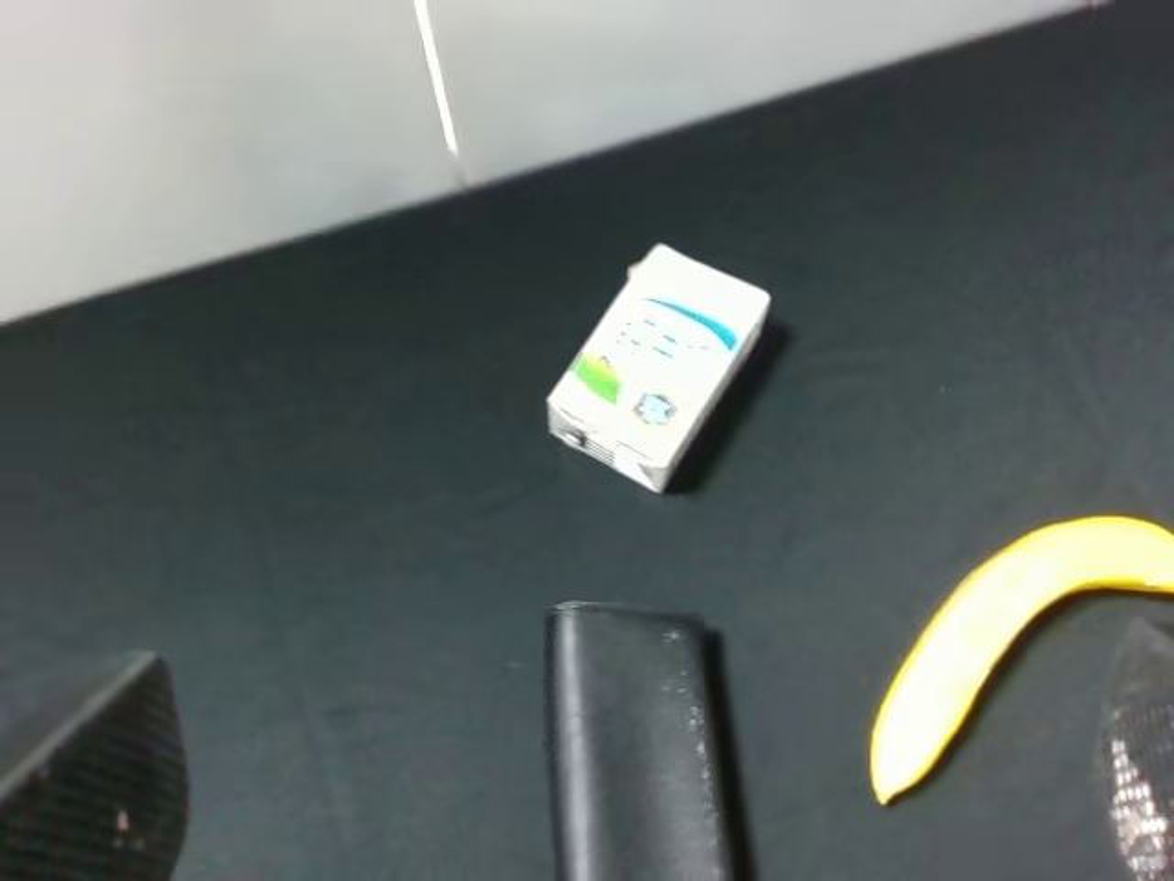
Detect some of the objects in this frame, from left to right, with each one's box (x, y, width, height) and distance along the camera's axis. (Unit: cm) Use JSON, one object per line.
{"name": "small white box", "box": [547, 246, 223, 246], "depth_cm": 52.3}
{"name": "black leather case", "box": [548, 604, 184, 277], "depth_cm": 46.0}
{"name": "yellow banana", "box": [869, 516, 305, 288], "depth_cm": 48.0}

